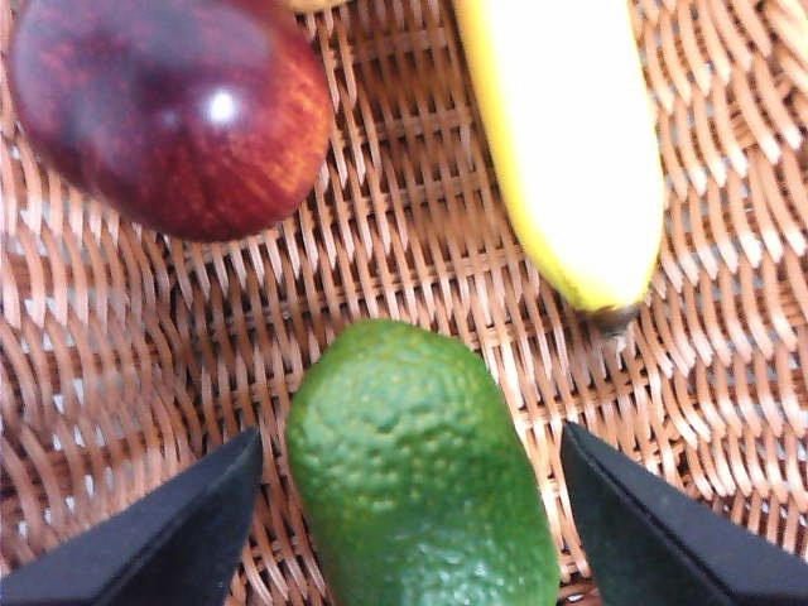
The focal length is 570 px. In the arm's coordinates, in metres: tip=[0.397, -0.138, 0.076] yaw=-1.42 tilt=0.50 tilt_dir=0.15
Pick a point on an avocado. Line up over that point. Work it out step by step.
Avocado: at (415, 481)
Where the gripper would land: (418, 441)
Gap right in the image ≈ -0.001 m
Gap up in the image ≈ -0.006 m
Image right, in the arm's axes = (cos(yaw), sin(yaw)) = (cos(-1.42), sin(-1.42)) = (0.150, -0.989)
Image up, in the arm's axes = (-sin(yaw), cos(yaw)) = (0.989, 0.150)
Move = gap right × image right + gap up × image up = -0.001 × (0.150, -0.989) + (-0.006) × (0.989, 0.150) = (-0.006, 0.000) m
Goal = tip + move = (0.397, -0.138) + (-0.006, 0.000) = (0.391, -0.138) m
Distance to move = √((-0.006)² + 0.000²) = 0.006 m
Lined up already (within 0.02 m)? 0.006 < 0.02, so yes
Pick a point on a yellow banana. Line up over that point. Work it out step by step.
Yellow banana: at (567, 139)
Where the gripper would land: (418, 441)
Gap right in the image ≈ 0.035 m
Gap up in the image ≈ 0.069 m
Image right, in the arm's axes = (cos(yaw), sin(yaw)) = (cos(-1.42), sin(-1.42)) = (0.150, -0.989)
Image up, in the arm's axes = (-sin(yaw), cos(yaw)) = (0.989, 0.150)
Move = gap right × image right + gap up × image up = 0.035 × (0.150, -0.989) + 0.069 × (0.989, 0.150) = (0.073, -0.024) m
Goal = tip + move = (0.397, -0.138) + (0.073, -0.024) = (0.470, -0.162) m
Distance to move = √(0.073² + (-0.024)²) = 0.077 m
Lined up already (within 0.02 m)? 0.077 ≥ 0.02, so no
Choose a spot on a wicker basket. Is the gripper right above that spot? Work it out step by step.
Wicker basket: at (415, 240)
Where the gripper would land: (418, 441)
Gap right in the image ≈ 0.000 m
Gap up in the image ≈ 0.055 m
Image right, in the arm's axes = (cos(yaw), sin(yaw)) = (cos(-1.42), sin(-1.42)) = (0.150, -0.989)
Image up, in the arm's axes = (-sin(yaw), cos(yaw)) = (0.989, 0.150)
Move = gap right × image right + gap up × image up = 0.000 × (0.150, -0.989) + 0.055 × (0.989, 0.150) = (0.054, 0.008) m
Goal = tip + move = (0.397, -0.138) + (0.054, 0.008) = (0.451, -0.130) m
Distance to move = √(0.054² + 0.008²) = 0.055 m
Lined up (within 0.02 m)? 0.055 ≥ 0.02, so no
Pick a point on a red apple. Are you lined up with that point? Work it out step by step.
Red apple: at (164, 114)
Where the gripper would land: (418, 441)
Gap right in the image ≈ -0.048 m
Gap up in the image ≈ 0.064 m
Image right, in the arm's axes = (cos(yaw), sin(yaw)) = (cos(-1.42), sin(-1.42)) = (0.150, -0.989)
Image up, in the arm's axes = (-sin(yaw), cos(yaw)) = (0.989, 0.150)
Move = gap right × image right + gap up × image up = -0.048 × (0.150, -0.989) + 0.064 × (0.989, 0.150) = (0.056, 0.057) m
Goal = tip + move = (0.397, -0.138) + (0.056, 0.057) = (0.453, -0.081) m
Distance to move = √(0.056² + 0.057²) = 0.080 m
Lined up (within 0.02 m)? 0.080 ≥ 0.02, so no
